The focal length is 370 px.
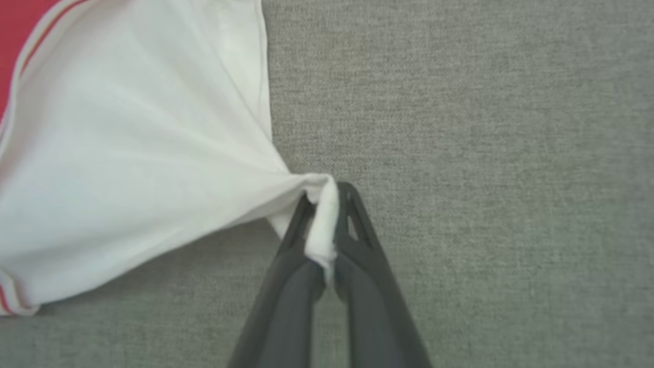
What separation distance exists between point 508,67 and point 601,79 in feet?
0.10

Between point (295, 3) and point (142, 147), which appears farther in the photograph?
point (295, 3)

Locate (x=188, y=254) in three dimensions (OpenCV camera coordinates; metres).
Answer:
(-0.043, 0.022, 0.116)

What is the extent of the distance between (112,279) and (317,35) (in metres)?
0.11

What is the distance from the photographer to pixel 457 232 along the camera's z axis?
11.0 cm

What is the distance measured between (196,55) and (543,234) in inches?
4.80

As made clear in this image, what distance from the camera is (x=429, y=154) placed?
0.384 feet

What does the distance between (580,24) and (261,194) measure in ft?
0.41

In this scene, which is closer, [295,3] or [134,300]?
[134,300]

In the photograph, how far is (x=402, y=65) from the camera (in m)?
0.13

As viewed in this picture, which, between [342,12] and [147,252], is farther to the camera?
[342,12]

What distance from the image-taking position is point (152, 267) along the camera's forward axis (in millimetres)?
116

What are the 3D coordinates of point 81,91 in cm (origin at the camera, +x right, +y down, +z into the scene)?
(-8.3, -3.1, 11.9)

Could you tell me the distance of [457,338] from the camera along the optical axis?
10.3 centimetres

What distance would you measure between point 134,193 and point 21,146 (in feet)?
0.15

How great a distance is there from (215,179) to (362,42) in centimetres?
7.1

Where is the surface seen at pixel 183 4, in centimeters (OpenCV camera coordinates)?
(-5.1, -6.4, 12.6)

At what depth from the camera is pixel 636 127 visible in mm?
115

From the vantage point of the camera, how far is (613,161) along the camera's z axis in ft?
0.37

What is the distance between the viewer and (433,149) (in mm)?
118

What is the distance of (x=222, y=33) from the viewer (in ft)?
0.42
